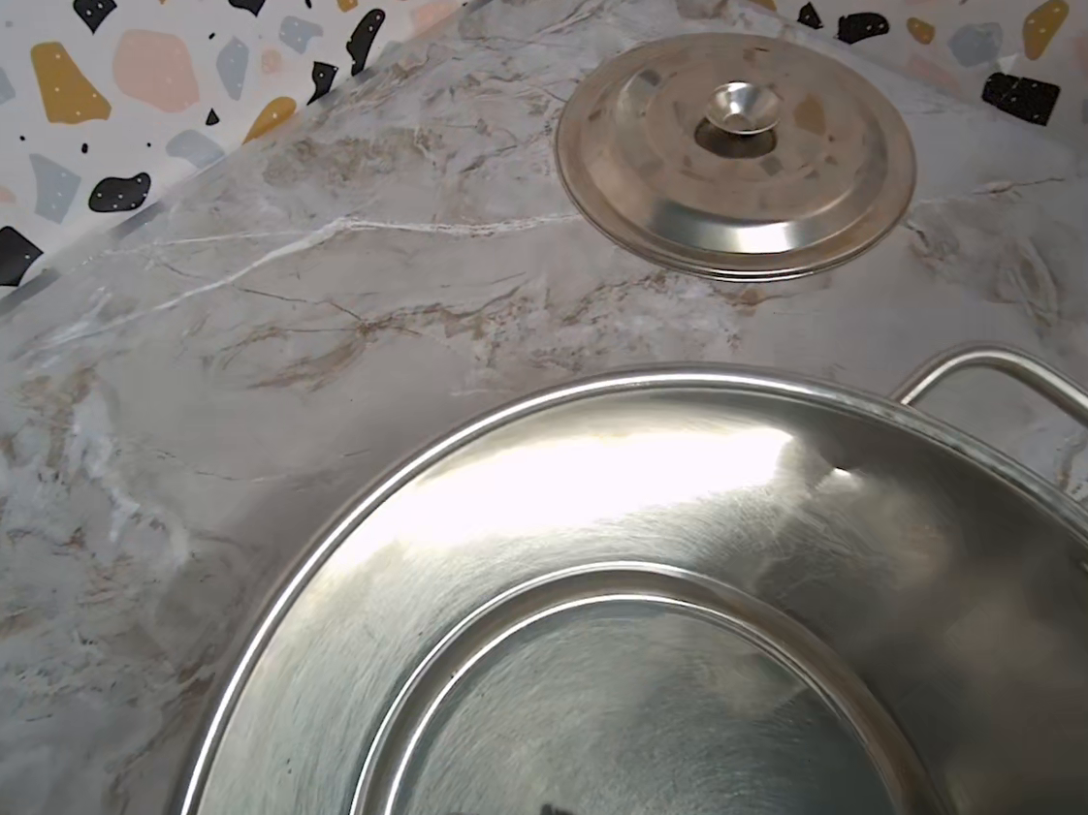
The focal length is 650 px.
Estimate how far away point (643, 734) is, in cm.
30.4
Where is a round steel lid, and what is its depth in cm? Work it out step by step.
Location: (735, 154)
Endpoints: (557, 157), (913, 157)
Apparent size = 913 - 557 = 356 px
Physical size ≈ 25.9 cm
Distance from the camera = focal length * physical size / apparent size = 650 * 25.9 / 356 = 47.3 cm
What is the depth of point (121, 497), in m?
0.38
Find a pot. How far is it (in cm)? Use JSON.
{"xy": [943, 788], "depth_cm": 25.9}
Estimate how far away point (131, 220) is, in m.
0.50
